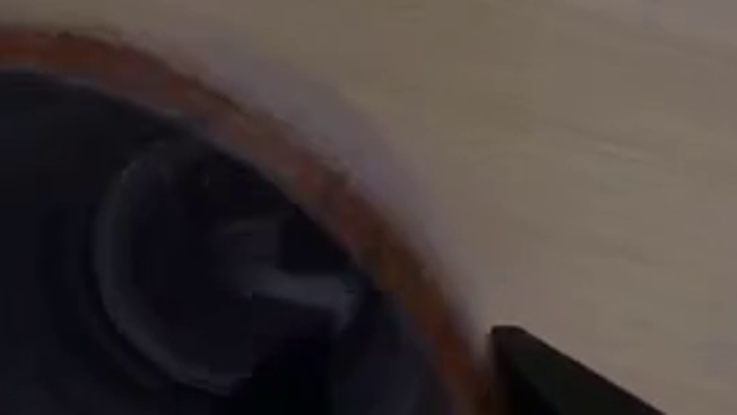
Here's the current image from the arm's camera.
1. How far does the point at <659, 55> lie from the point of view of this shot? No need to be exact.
The depth is 158 millimetres.
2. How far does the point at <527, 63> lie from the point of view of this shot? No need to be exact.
The depth is 159 millimetres.
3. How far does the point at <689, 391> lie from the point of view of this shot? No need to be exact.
The depth is 169 millimetres.
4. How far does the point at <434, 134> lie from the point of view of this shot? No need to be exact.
The depth is 161 millimetres.
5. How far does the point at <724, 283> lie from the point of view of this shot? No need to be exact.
The depth is 165 millimetres.
